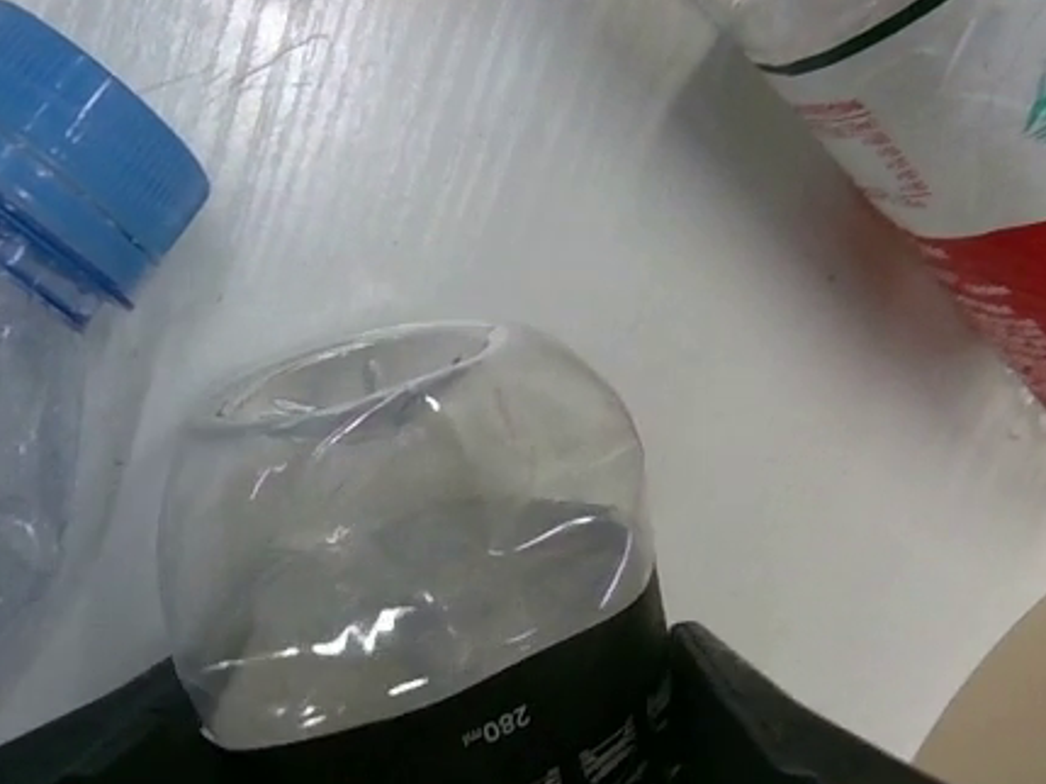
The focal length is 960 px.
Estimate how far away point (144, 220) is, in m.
0.112
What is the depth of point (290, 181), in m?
0.139
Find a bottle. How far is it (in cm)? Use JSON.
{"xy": [409, 558], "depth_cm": 11.0}
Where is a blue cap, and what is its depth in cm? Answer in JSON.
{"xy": [20, 110], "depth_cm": 10.0}
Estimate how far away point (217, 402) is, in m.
0.143
